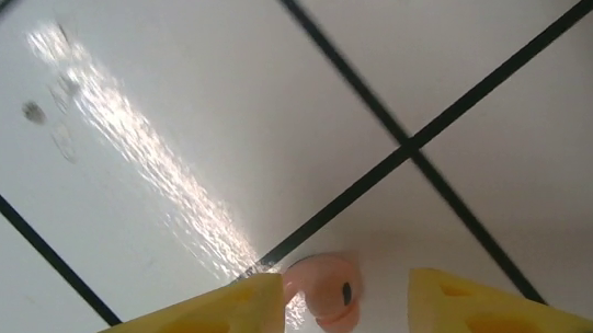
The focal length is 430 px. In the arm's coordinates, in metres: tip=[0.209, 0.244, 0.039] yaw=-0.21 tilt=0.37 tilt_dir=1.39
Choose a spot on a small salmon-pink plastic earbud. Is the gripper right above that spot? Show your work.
Small salmon-pink plastic earbud: pixel (329, 279)
Spot straight below the gripper: (345, 245)
Offset right in the picture ≈ -0.004 m
Offset up in the picture ≈ -0.009 m
Picture right, in the arm's axes = (cos(yaw), sin(yaw)) = (cos(-0.21), sin(-0.21)) = (0.978, -0.208)
Picture up, in the arm's axes = (-sin(yaw), cos(yaw)) = (0.208, 0.978)
Move = offset right × picture right + offset up × picture up = -0.004 × (0.978, -0.208) + (-0.009) × (0.208, 0.978) = (-0.006, -0.008) m
Target = tip + move = (0.209, 0.244) + (-0.006, -0.008) = (0.203, 0.236) m
Distance to move = √((-0.006)² + (-0.008)²) = 0.010 m
Lined up (within 0.02 m)? 0.010 < 0.02, so yes
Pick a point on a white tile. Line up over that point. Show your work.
White tile: pixel (209, 131)
Spot straight below the gripper: (345, 245)
Offset right in the picture ≈ -0.037 m
Offset up in the picture ≈ 0.033 m
Picture right, in the arm's axes = (cos(yaw), sin(yaw)) = (cos(-0.21), sin(-0.21)) = (0.978, -0.208)
Picture up, in the arm's axes = (-sin(yaw), cos(yaw)) = (0.208, 0.978)
Move = offset right × picture right + offset up × picture up = -0.037 × (0.978, -0.208) + 0.033 × (0.208, 0.978) = (-0.029, 0.040) m
Target = tip + move = (0.209, 0.244) + (-0.029, 0.040) = (0.180, 0.284) m
Distance to move = √((-0.029)² + 0.040²) = 0.049 m
Lined up already (within 0.02 m)? 0.049 ≥ 0.02, so no
